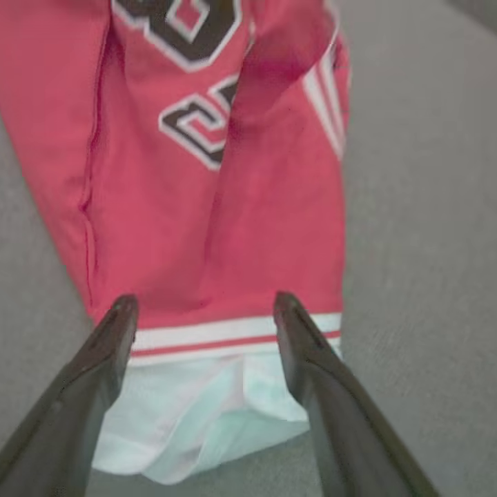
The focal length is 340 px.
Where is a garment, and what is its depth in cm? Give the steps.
Location: (171, 228)
Edges: (56, 245), (342, 164)
Apparent span = √((342 - 56)² + (245 - 164)²) = 297 px
Physical span ≈ 14.9 cm
Distance = focal length · physical span / apparent span = 340 · 14.9 / 297 = 17.1 cm
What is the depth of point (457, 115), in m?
0.237
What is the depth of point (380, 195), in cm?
21.0
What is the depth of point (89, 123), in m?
0.177
